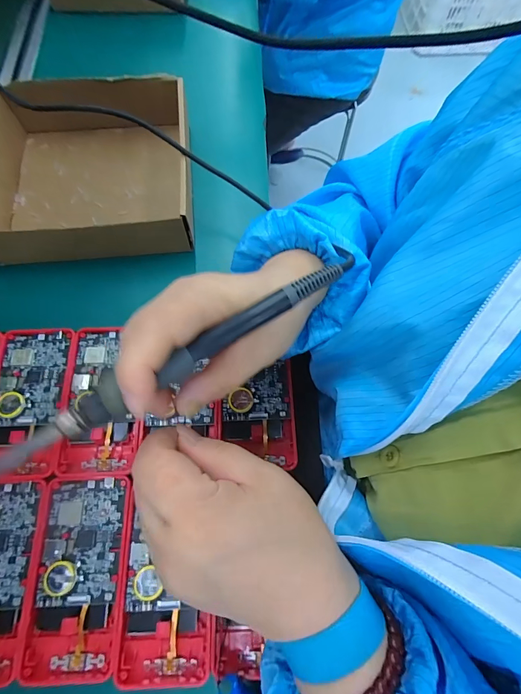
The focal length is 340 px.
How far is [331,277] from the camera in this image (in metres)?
0.182

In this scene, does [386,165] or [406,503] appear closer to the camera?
[406,503]

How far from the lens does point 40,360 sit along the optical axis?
297 mm

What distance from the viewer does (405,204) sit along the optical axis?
0.803 ft

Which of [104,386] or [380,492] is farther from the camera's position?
[380,492]

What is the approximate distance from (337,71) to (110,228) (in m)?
0.719

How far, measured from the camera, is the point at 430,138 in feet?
0.772

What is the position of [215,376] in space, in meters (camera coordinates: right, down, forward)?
(-0.025, 0.016, 0.191)

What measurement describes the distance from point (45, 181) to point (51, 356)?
21.5 cm

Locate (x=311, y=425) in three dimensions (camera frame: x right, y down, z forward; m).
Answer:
(0.045, 0.069, 0.306)

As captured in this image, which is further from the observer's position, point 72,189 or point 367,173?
point 72,189

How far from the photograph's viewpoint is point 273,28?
0.704 metres

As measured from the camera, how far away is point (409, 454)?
0.643 ft

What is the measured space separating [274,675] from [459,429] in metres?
0.159

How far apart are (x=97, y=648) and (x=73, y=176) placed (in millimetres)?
433

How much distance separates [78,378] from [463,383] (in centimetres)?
28.0

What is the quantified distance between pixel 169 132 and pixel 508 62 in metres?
0.351

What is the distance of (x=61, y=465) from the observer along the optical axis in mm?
272

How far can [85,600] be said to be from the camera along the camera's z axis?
242 millimetres

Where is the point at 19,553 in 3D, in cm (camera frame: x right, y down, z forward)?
(-17.4, 14.8, 25.1)

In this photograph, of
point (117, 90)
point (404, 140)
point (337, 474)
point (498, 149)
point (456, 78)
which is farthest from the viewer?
point (456, 78)

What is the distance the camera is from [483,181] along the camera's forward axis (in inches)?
7.03

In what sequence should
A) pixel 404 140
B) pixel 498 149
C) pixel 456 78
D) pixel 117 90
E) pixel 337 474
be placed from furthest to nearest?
pixel 456 78 → pixel 117 90 → pixel 404 140 → pixel 337 474 → pixel 498 149
